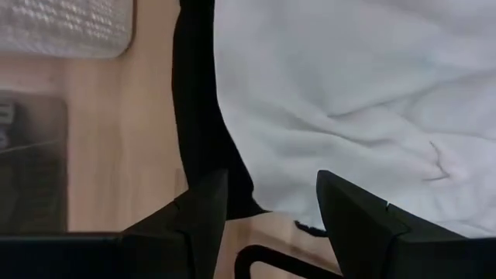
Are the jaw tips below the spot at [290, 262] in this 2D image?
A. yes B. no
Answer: B. no
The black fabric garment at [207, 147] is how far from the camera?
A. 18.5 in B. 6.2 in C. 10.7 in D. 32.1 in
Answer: B. 6.2 in
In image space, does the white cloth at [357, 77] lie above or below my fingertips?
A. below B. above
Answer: B. above
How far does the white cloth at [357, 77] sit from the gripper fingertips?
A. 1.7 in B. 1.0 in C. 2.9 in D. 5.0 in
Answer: C. 2.9 in
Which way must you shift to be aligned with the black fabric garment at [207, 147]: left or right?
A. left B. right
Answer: A. left
